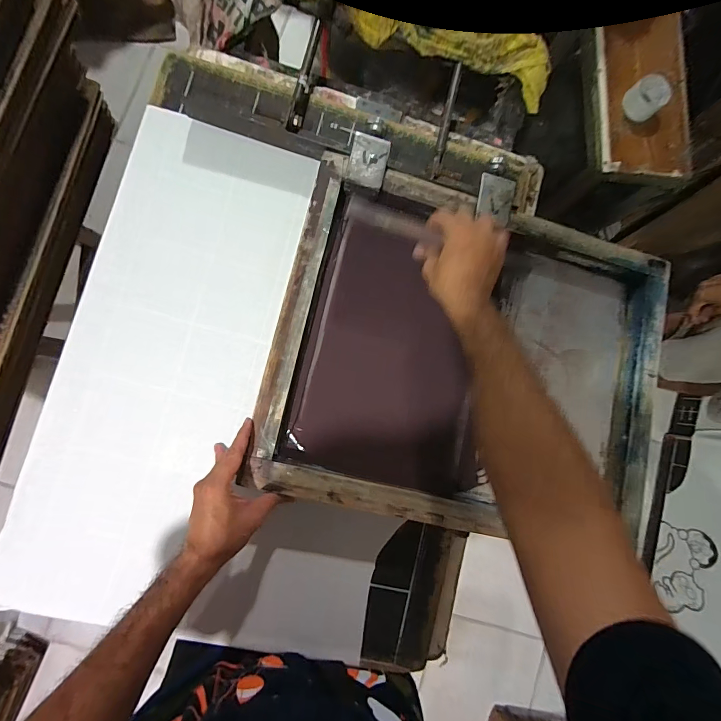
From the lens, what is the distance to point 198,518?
40.0 cm

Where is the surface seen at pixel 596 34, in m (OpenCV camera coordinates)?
(0.546, -0.755, 0.839)

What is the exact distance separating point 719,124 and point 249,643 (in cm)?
177.2

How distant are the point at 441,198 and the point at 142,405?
20.28 inches

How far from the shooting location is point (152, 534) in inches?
19.57

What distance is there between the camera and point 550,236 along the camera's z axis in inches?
21.67

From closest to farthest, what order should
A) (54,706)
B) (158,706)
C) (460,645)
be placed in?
1. (54,706)
2. (158,706)
3. (460,645)

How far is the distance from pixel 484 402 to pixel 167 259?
46.9 centimetres

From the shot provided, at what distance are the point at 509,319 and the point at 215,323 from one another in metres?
0.446

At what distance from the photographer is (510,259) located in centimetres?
56.8

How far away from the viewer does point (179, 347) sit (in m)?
0.513

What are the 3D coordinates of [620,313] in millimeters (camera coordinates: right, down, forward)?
(427, -77, 595)

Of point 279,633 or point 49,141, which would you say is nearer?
point 279,633

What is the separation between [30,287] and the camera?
62.5 centimetres

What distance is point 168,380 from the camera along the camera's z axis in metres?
0.508

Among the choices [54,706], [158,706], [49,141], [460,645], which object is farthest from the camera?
[460,645]

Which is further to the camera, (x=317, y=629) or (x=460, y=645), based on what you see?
(x=460, y=645)

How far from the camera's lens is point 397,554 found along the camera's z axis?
52.8 cm

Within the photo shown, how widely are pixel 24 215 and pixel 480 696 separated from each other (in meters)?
1.748

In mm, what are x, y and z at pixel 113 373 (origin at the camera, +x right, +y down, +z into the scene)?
(-338, 17, 496)

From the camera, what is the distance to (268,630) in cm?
49.0

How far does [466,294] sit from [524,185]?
0.340 metres
